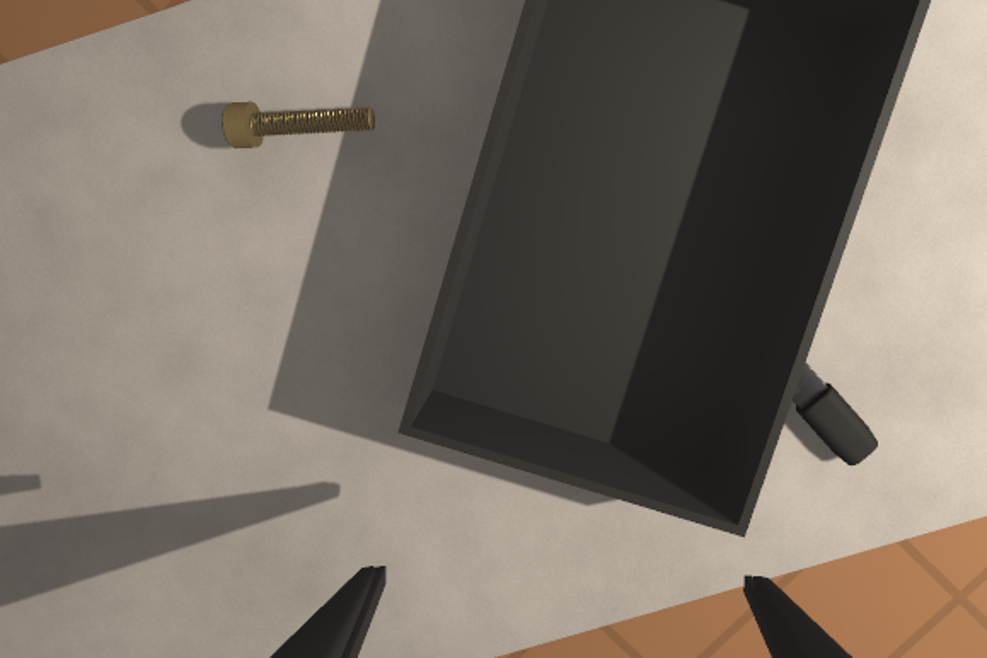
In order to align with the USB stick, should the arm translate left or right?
right
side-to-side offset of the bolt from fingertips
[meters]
left 0.10 m
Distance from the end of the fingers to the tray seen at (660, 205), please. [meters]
0.13 m
